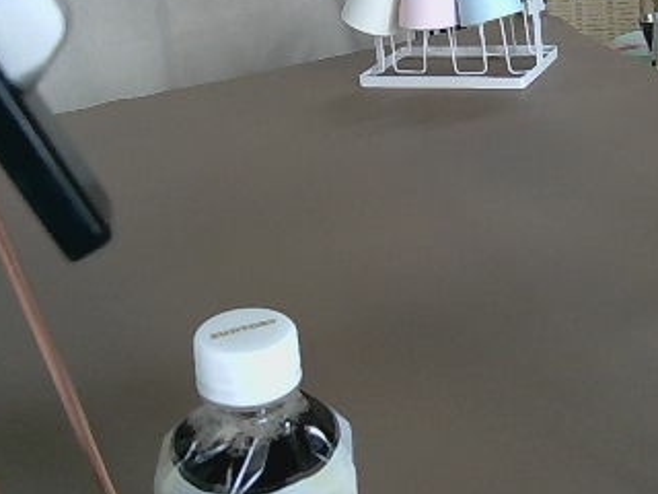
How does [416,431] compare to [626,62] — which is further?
[626,62]

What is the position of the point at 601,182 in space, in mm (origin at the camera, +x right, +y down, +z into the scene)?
(247, -59, 848)

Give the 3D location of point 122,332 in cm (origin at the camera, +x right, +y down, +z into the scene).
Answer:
(-16.0, 6.6, 75.0)

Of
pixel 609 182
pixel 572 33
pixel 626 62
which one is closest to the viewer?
pixel 609 182

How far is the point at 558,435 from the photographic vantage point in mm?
546

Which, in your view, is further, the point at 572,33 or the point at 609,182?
the point at 572,33

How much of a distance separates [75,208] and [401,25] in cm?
104.0

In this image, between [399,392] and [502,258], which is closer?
[399,392]

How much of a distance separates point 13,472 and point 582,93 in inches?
29.03

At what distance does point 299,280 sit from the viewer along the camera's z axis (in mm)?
777

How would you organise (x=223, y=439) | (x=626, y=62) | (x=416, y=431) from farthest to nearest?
(x=626, y=62) → (x=416, y=431) → (x=223, y=439)

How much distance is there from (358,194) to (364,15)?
0.343 metres

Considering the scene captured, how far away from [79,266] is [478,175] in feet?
1.245

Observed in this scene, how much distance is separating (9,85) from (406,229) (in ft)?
2.305

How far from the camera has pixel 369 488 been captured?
0.536m

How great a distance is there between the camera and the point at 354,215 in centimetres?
87.6

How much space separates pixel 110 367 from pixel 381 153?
0.414 m

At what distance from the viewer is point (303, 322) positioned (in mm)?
715

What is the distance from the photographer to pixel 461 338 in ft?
2.151

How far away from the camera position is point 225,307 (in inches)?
29.76

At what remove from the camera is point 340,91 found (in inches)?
48.45

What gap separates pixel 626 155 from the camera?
89.0 cm

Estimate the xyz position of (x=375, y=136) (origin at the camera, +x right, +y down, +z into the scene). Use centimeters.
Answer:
(5.2, -12.3, 105.6)
